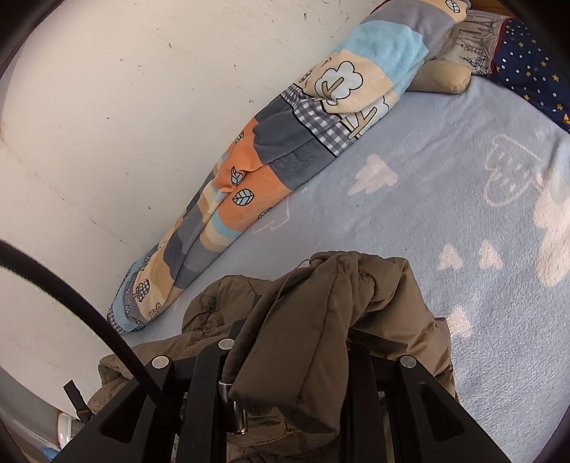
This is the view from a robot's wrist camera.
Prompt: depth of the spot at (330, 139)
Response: About 0.393 meters.

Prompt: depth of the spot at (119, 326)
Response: About 0.750 meters.

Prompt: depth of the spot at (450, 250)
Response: About 0.174 meters.

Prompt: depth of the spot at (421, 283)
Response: About 0.184 meters.

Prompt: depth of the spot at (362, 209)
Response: About 0.311 meters.

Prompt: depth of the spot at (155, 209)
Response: About 0.998 meters.

